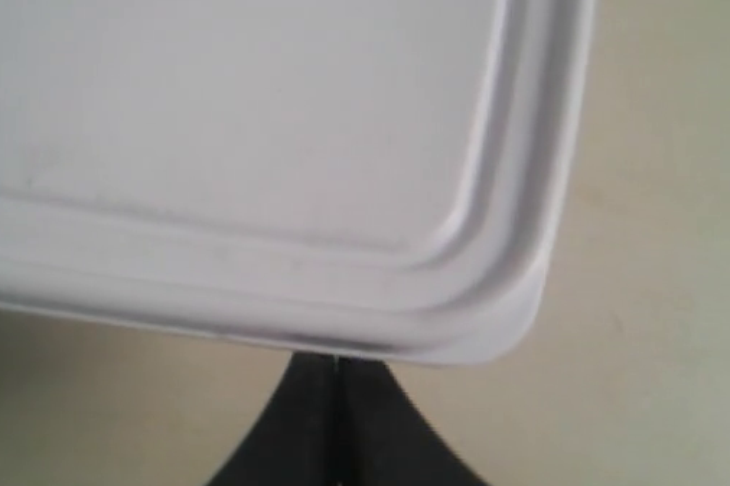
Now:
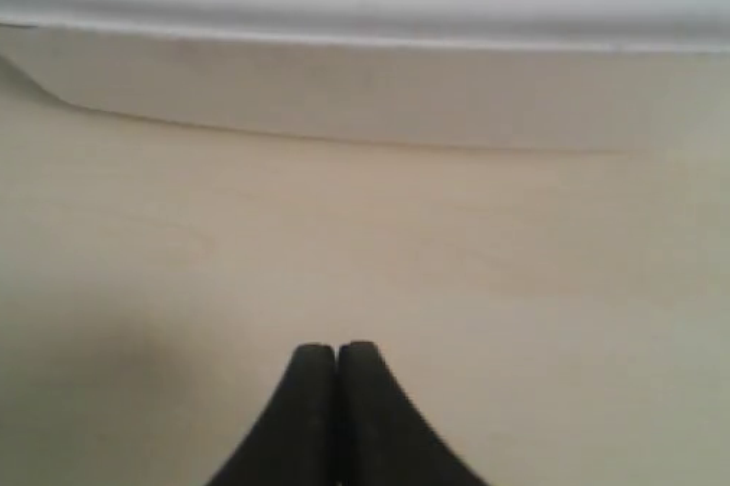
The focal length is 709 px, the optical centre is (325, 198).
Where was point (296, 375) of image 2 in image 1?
on the gripper
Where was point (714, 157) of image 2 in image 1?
out of view
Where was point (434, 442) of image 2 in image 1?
on the gripper
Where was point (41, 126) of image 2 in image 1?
out of view
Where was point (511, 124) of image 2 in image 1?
out of view
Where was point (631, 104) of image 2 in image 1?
out of view
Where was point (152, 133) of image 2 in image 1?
out of view
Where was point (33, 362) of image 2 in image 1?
out of view
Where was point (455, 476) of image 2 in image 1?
on the gripper
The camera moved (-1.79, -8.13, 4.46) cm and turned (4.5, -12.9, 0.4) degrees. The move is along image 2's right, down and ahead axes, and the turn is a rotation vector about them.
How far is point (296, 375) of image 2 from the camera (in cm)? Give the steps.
In image 1: it moves with the camera, so can't triangulate
Estimated depth ≈ 10.3 cm
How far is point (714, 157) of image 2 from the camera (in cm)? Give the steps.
In image 1: out of view, so can't triangulate
Estimated depth ≈ 15.3 cm
